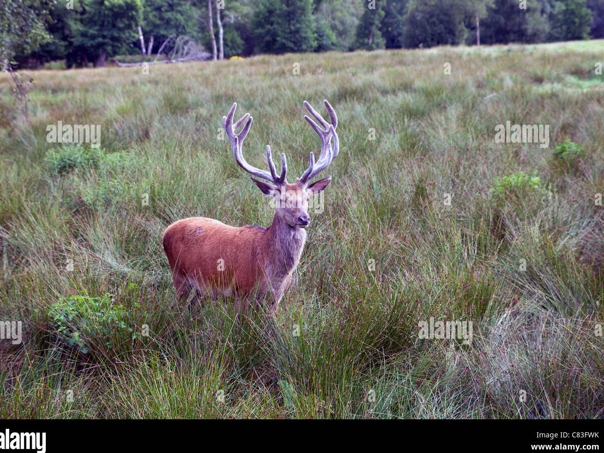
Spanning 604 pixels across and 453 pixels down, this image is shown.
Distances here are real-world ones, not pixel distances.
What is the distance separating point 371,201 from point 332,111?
131cm

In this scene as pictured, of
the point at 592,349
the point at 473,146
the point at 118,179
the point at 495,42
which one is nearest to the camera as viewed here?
the point at 592,349

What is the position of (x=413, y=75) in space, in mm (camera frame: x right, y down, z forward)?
(2917, -3945, 11578)

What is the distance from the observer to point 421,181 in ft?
14.7

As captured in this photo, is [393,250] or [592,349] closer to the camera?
[592,349]

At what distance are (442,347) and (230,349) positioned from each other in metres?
1.15

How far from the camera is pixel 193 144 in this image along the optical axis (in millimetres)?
6346

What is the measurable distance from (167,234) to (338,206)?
1732 mm

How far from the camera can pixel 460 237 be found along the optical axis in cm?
354

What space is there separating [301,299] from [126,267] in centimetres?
147

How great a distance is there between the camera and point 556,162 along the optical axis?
17.7ft

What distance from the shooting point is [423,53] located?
19.6 meters

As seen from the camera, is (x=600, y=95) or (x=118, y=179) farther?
(x=600, y=95)

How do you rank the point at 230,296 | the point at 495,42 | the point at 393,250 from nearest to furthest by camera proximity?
1. the point at 230,296
2. the point at 393,250
3. the point at 495,42

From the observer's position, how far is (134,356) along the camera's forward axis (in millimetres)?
2309

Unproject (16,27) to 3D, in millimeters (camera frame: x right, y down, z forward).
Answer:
(-5077, -3535, 7789)

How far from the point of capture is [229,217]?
397cm

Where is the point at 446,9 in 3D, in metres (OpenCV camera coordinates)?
(13.95, -20.97, 42.80)

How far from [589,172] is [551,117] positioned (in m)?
3.01

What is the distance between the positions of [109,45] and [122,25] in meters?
2.02

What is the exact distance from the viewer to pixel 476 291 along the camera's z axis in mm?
2797

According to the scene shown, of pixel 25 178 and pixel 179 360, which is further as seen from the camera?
pixel 25 178

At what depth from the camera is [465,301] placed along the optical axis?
9.01ft
